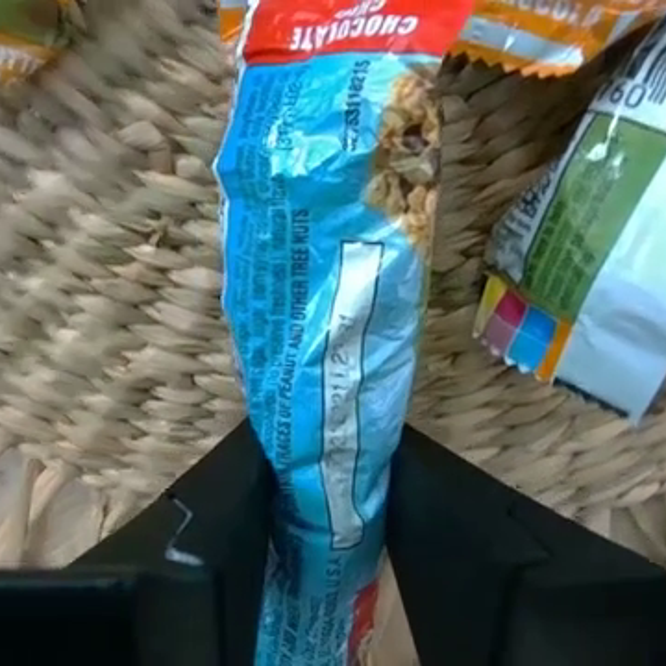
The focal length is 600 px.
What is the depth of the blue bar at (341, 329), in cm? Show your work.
Physical size ≈ 2.7 cm
Edge pixels: (224, 311), (416, 341)
Apparent size = √((416 − 224)² + (341 − 311)²) = 194 px
Distance = focal length × physical size ÷ apparent size = 600 × 2.7 ÷ 194 = 8.4 cm
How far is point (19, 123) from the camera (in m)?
0.098
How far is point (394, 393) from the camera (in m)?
0.083
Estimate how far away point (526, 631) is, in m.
0.055
